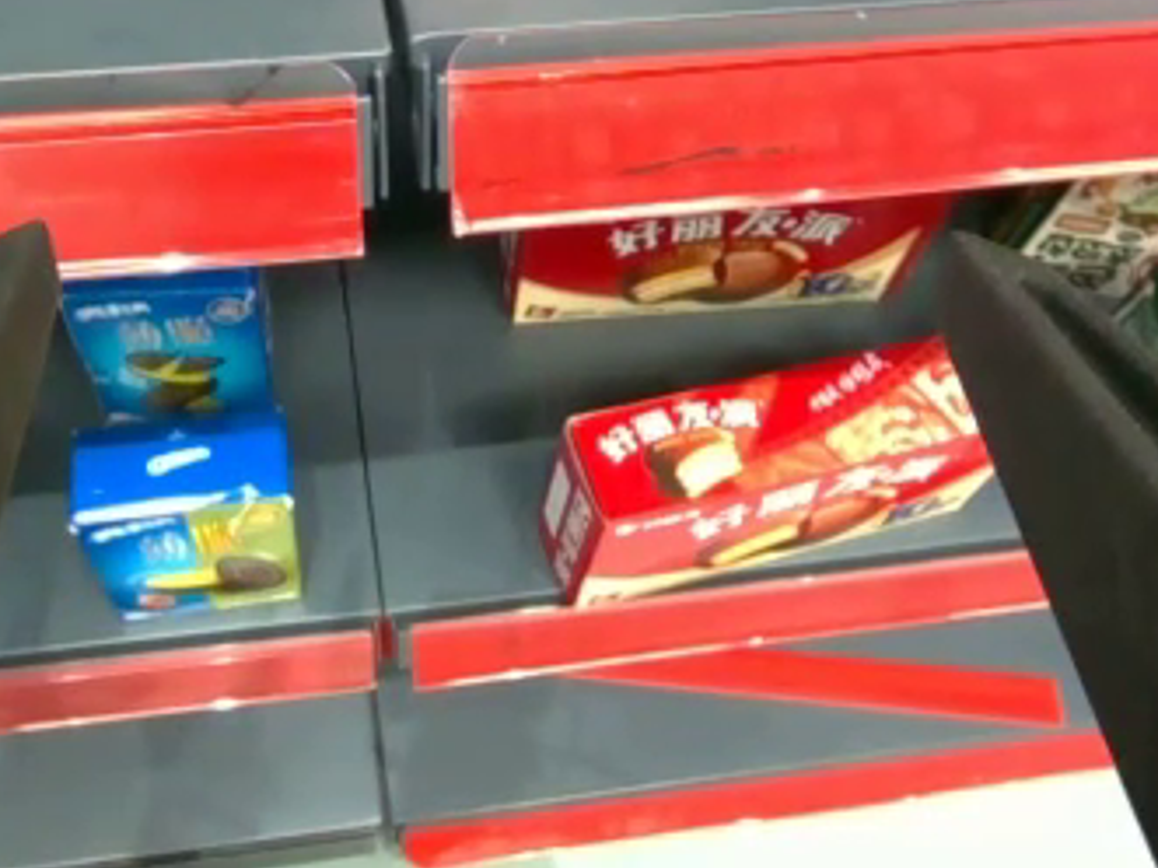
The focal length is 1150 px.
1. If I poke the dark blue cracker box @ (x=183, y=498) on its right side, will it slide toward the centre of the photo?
no
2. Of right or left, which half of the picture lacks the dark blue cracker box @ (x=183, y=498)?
right
